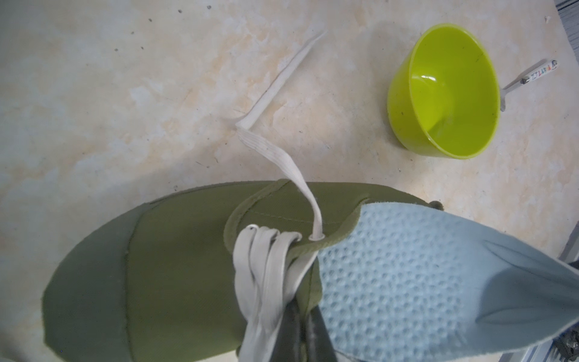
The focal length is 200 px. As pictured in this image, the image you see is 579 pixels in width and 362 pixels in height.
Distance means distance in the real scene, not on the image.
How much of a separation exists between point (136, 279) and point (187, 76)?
0.139m

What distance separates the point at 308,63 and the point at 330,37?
38 mm

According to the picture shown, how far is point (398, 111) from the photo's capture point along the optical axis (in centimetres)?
18.1

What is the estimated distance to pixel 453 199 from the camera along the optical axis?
24.2 centimetres

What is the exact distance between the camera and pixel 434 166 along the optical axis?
23.4cm

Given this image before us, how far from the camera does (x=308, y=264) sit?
3.24 inches

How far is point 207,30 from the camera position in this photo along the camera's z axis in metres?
0.166

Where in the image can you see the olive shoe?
(175, 250)

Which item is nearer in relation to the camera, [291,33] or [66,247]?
[66,247]

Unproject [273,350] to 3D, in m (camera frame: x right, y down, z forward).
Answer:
(-0.007, 0.048, 0.064)

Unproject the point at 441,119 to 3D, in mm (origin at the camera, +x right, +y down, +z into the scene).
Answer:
(159, -70, 219)

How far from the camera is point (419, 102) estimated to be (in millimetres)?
217

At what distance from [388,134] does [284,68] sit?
0.405ft

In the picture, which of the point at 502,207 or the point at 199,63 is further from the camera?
the point at 502,207

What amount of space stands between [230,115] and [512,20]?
1.376 ft

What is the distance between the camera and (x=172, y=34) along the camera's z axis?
0.158 meters

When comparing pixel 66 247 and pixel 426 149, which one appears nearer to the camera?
pixel 66 247

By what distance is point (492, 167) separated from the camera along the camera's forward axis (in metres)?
0.266
